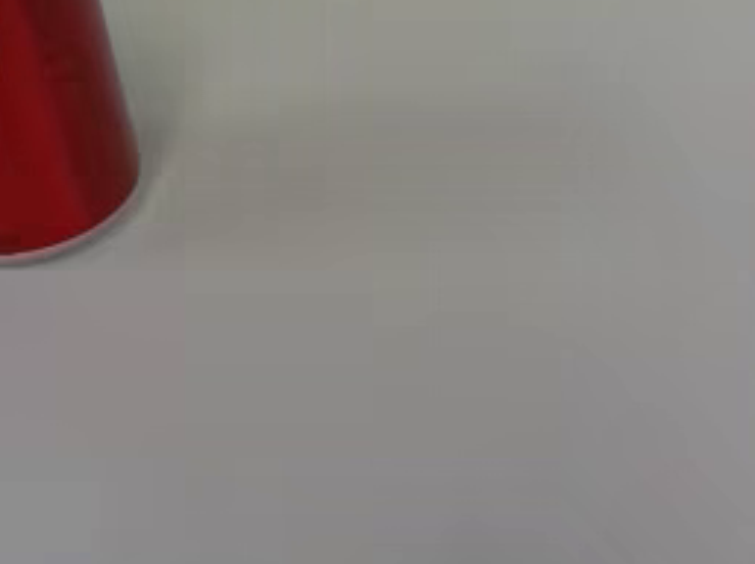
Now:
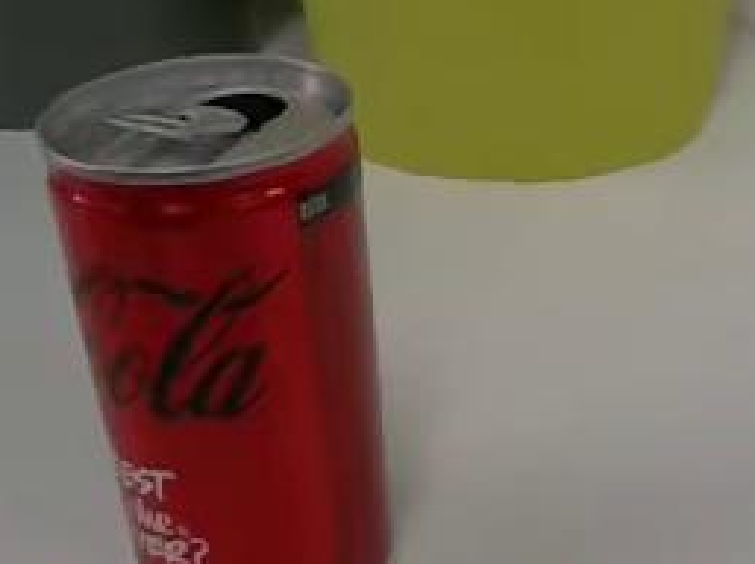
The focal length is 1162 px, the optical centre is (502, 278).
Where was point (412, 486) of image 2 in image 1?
[164, 133]
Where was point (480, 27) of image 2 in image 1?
out of view
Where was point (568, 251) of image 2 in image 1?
out of view
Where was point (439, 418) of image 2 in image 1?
[194, 77]
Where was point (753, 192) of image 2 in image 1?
out of view
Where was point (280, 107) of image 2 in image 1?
out of view
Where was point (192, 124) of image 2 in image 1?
out of view
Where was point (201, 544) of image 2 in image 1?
out of view
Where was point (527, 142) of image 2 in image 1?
out of view
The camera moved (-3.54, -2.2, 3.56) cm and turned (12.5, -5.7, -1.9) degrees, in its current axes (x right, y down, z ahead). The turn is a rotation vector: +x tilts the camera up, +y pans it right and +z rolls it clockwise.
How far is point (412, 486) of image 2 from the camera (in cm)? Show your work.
In image 1: (164, 133)
Lens distortion: small
Without the rotation = (164, 133) rotated by (-12.5, 5.7, 1.9) degrees = (288, 379)
Parallax in x = 288 - 412 = -124 px
Pixels from centre = 288 - 502 = -214 px
Depth = (focal length * move right - pixels from centre * move ahead) / parallax = (1162 * (-3.54) - (-214) * 3.56) / (-124) = (-4113.48 - (-761.84)) / (-124) = -3351.64 / (-124) = 27.0 cm
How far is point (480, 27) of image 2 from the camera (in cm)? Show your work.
In image 1: out of view, so can't triangulate
Estimated depth ≈ 38.0 cm
